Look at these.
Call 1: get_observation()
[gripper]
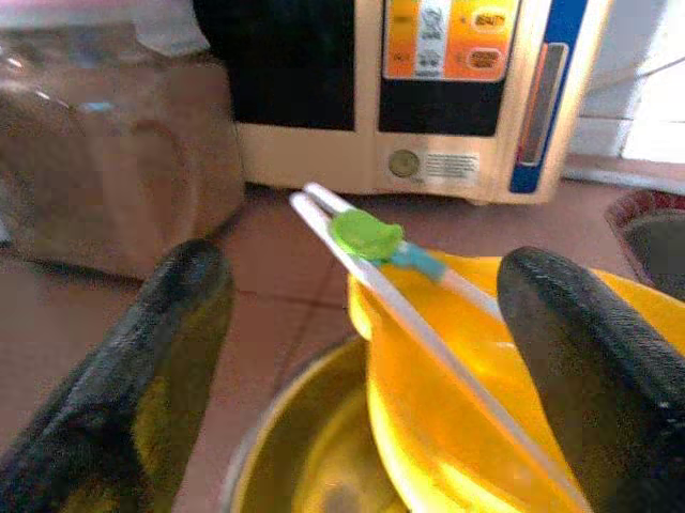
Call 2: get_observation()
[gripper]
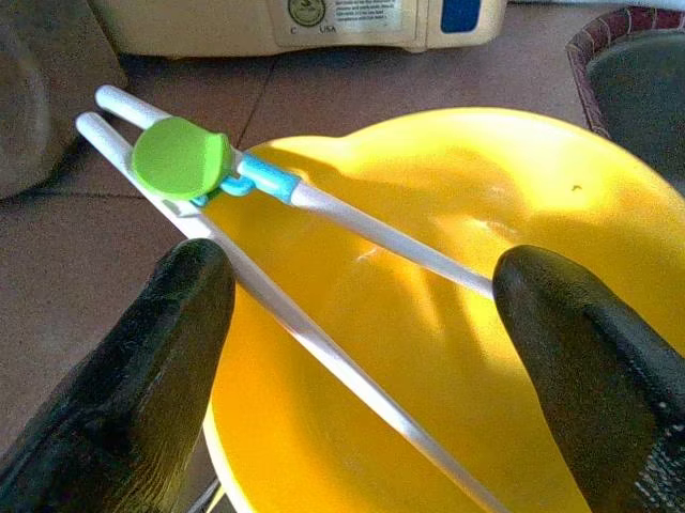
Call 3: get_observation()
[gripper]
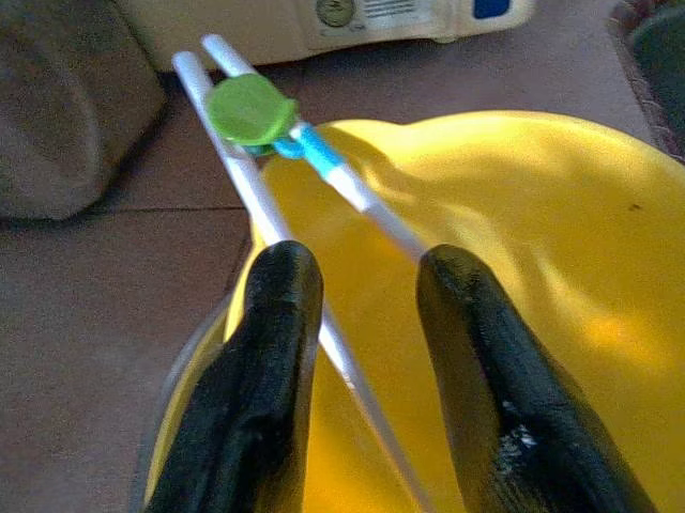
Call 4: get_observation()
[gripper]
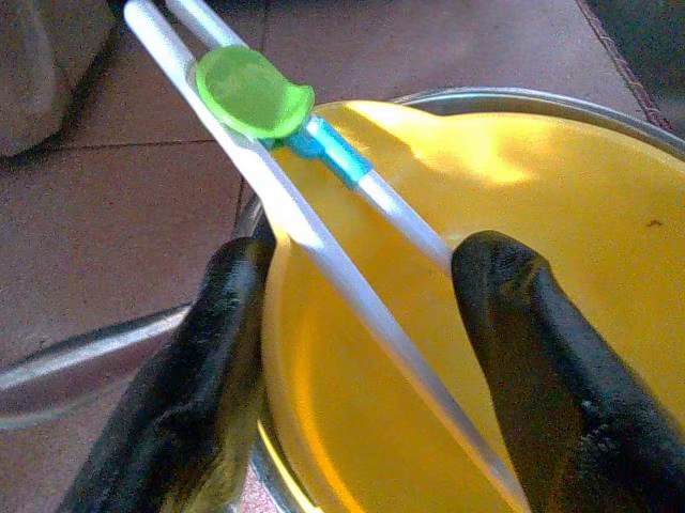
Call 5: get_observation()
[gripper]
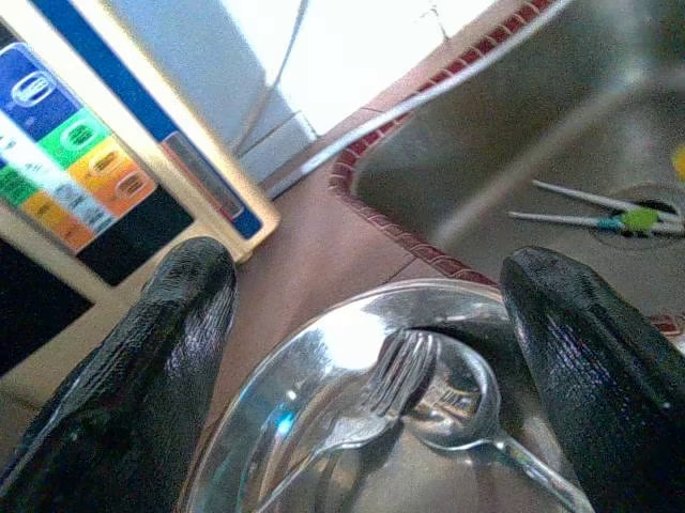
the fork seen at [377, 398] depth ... 183 mm
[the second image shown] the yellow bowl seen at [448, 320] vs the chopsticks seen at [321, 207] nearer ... the chopsticks
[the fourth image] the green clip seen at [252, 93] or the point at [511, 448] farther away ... the green clip seen at [252, 93]
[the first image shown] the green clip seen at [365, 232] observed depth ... 162 mm
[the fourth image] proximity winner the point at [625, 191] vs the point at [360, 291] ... the point at [360, 291]
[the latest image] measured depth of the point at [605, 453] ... 67 mm
